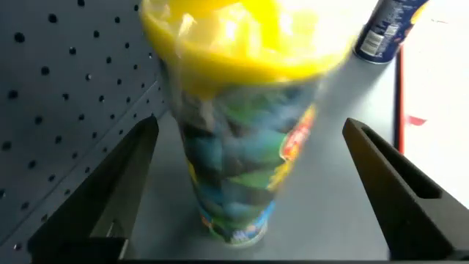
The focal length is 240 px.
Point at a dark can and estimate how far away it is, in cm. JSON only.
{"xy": [394, 17], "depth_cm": 32.4}
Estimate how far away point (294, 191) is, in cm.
25.5
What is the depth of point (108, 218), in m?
0.08
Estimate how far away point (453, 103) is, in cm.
34.9
